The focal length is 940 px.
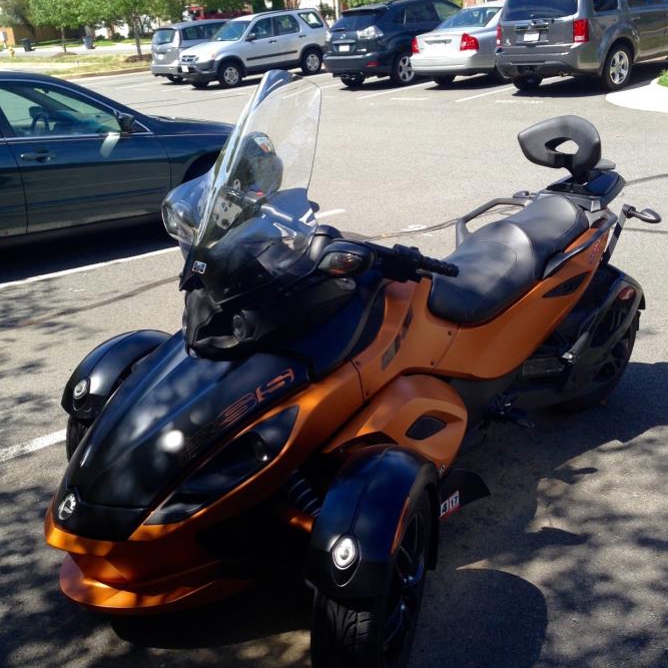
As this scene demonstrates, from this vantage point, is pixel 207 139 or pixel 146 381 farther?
pixel 207 139

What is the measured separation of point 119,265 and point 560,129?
4489 millimetres

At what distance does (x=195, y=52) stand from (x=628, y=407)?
20976 millimetres

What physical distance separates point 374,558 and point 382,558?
0.03 m

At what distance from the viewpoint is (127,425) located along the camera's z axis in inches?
124

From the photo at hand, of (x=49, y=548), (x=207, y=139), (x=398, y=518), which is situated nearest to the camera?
(x=398, y=518)

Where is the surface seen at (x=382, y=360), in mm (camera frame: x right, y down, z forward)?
(170, 92, 3329)

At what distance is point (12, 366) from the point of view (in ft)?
19.7

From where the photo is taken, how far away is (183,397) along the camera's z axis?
3132 millimetres

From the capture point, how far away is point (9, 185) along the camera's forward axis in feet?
25.4

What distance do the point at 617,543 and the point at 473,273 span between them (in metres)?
1.25

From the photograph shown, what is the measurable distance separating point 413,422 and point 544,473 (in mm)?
1259

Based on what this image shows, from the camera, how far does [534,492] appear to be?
165 inches

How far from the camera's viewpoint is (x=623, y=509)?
403 centimetres

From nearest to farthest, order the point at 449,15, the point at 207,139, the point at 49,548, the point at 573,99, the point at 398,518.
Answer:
the point at 398,518
the point at 49,548
the point at 207,139
the point at 573,99
the point at 449,15

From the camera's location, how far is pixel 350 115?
16057 millimetres

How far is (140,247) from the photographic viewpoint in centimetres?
863

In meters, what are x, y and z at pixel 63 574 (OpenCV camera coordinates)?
(-0.95, 0.84, 3.29)

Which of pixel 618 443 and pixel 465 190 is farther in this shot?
pixel 465 190

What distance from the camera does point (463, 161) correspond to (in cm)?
1124

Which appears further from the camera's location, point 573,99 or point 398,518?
point 573,99

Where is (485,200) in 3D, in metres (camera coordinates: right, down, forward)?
(1.48, -1.30, 9.21)

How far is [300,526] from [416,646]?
63 cm
